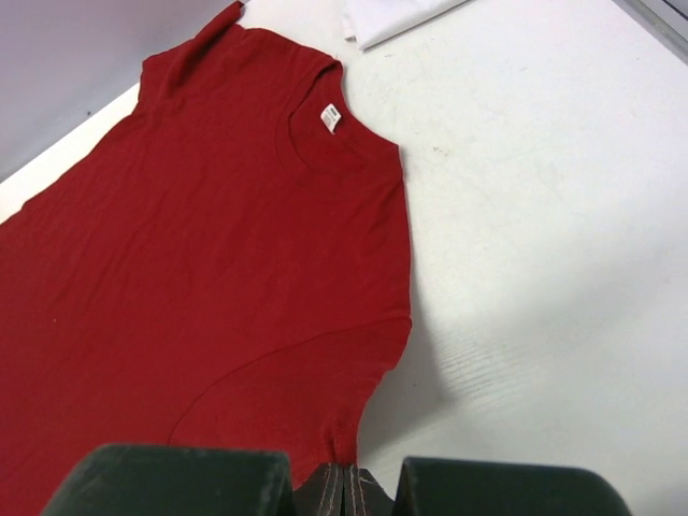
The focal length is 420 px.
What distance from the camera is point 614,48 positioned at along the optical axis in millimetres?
322

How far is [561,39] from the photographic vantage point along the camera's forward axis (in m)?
0.342

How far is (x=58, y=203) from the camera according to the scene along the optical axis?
1.900 feet

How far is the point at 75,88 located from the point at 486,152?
2.105 ft

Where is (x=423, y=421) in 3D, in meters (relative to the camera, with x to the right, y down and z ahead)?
(0.057, 0.117, 0.297)

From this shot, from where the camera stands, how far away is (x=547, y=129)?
0.323 meters

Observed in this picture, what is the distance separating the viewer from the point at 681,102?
29.1 cm

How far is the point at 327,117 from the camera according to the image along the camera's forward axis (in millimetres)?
412

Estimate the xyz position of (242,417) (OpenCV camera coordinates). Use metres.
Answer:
(-0.085, 0.138, 0.361)

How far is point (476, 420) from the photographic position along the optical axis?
0.283 metres

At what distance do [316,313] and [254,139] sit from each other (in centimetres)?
21.6

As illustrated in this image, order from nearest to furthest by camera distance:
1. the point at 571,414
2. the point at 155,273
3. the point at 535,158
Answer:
the point at 571,414, the point at 535,158, the point at 155,273

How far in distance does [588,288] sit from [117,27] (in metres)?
0.678

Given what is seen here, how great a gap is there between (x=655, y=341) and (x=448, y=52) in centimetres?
28.5

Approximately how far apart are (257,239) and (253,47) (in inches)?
9.74

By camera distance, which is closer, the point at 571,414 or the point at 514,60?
the point at 571,414

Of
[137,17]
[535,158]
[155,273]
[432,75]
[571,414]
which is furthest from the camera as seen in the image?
[137,17]

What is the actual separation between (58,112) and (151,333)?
0.477 meters

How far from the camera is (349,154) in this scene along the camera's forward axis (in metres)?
0.392

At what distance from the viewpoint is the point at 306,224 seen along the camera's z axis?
0.390 m

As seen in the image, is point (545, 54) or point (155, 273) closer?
point (545, 54)

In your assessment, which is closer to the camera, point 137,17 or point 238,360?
point 238,360

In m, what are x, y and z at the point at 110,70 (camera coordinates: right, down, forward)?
(-0.358, -0.288, 0.648)
